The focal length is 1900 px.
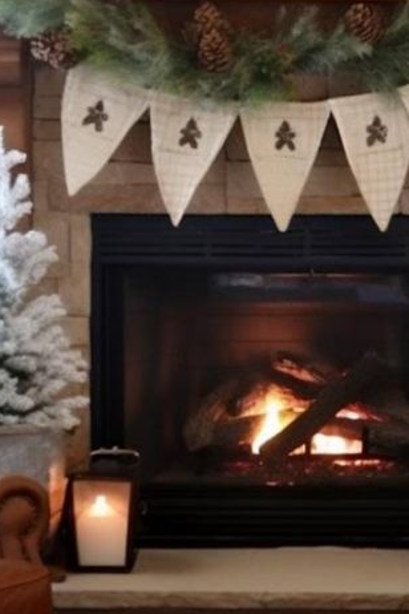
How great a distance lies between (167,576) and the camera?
4.35 m

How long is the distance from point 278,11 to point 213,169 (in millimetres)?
421

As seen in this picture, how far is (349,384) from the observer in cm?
474

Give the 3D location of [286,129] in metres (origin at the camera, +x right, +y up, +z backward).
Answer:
(0.19, 0.41, -4.40)

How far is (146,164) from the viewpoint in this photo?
4590 mm

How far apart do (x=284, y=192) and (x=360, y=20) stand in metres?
0.44

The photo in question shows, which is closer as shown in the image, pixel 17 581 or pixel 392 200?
pixel 17 581

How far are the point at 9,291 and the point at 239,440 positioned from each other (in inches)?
32.5

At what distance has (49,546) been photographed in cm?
444

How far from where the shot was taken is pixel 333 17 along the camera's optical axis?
4.45 meters

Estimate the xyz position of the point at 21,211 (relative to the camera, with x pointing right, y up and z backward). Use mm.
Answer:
(-407, 212, -4264)

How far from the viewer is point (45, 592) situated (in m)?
3.68

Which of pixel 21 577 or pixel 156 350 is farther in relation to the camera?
pixel 156 350

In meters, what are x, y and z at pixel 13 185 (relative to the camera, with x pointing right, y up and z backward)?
(-0.44, 0.28, -4.42)

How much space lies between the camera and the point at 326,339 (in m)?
4.75

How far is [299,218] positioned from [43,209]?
62 centimetres

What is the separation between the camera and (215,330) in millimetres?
4744

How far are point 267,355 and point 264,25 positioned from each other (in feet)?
2.76

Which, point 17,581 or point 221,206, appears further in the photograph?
point 221,206

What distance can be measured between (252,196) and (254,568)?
88 cm

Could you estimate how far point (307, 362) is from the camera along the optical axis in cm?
476
